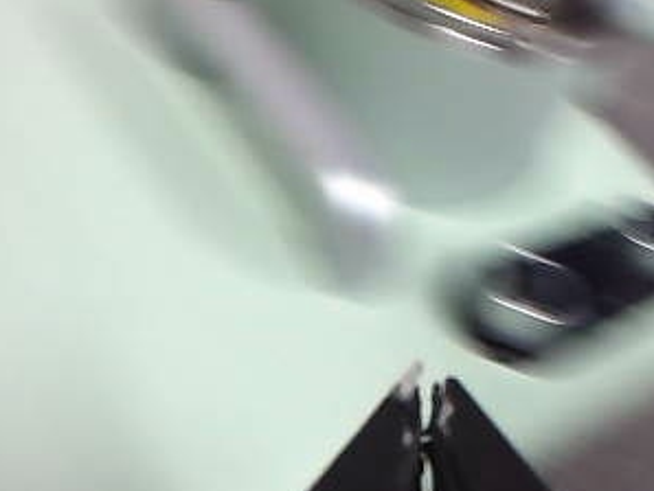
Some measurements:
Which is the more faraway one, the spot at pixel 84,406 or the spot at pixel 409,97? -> the spot at pixel 409,97
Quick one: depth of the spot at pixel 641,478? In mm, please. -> approximately 410 millimeters
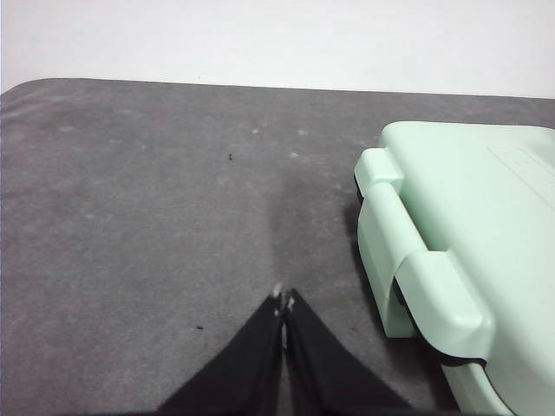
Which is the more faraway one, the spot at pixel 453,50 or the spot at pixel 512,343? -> the spot at pixel 453,50
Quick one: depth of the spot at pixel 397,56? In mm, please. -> approximately 678 millimeters
